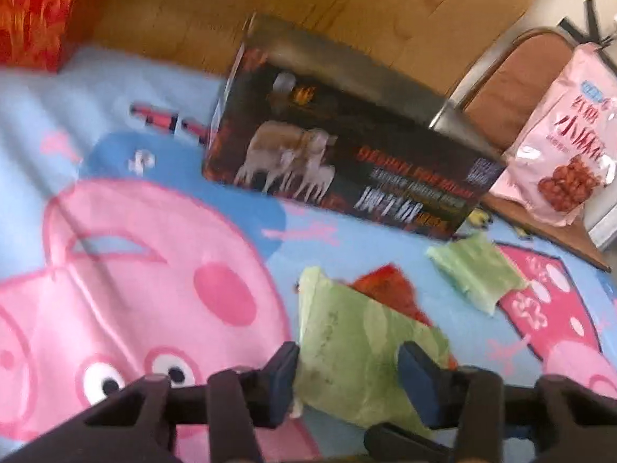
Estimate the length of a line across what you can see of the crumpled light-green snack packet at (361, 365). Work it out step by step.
True size: about 5.0 cm
Edge pixels: (340, 419), (385, 305)
Size in the image = sqrt((385 - 340)^2 + (419 - 305)^2) = 123 px
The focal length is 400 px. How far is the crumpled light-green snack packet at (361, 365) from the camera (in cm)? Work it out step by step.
Depth = focal length * true size / size in the image = 400 * 5.0 / 123 = 16.3 cm
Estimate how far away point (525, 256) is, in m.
0.390
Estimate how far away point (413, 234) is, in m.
0.297
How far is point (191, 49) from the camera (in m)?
0.328
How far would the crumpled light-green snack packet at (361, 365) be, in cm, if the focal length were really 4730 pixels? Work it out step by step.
Depth = focal length * true size / size in the image = 4730 * 5.0 / 123 = 192.3 cm
